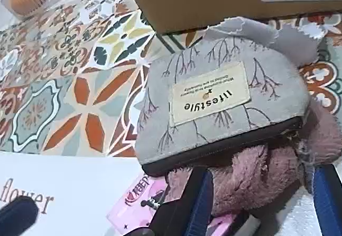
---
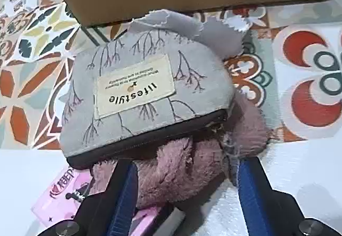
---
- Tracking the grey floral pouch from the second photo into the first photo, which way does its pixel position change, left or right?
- right
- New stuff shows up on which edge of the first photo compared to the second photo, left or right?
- left
